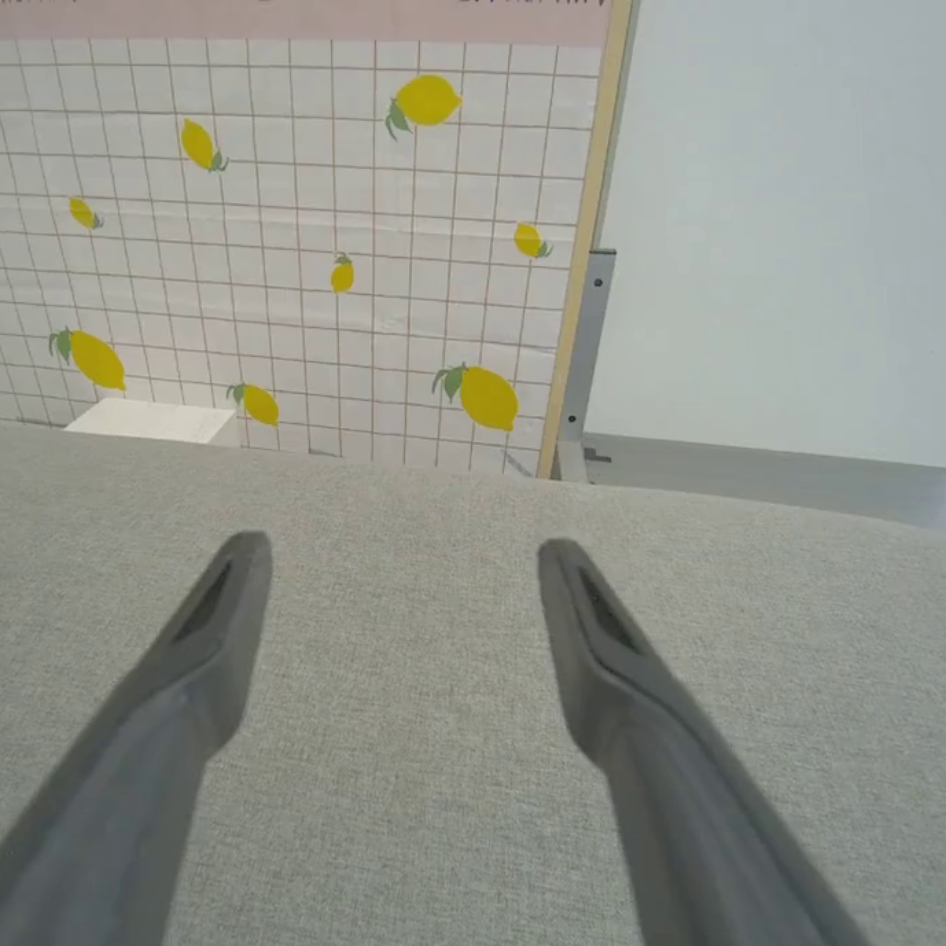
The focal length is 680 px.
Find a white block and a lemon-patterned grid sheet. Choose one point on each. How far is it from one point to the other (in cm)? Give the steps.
White block: pixel (162, 416), depth ~ 99.8 cm
Lemon-patterned grid sheet: pixel (260, 214), depth ~ 85.3 cm
Offset in the image plane ~ 29.2 cm
Depth offset = 99.8 - 85.3 = 14.5 cm
Distance = sqrt(offset in the image plane**2 + depth offset**2) = sqrt(29.2**2 + 14.5**2) = 32.6 cm
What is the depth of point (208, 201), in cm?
85.5
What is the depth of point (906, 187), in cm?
84.1
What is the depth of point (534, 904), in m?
0.215
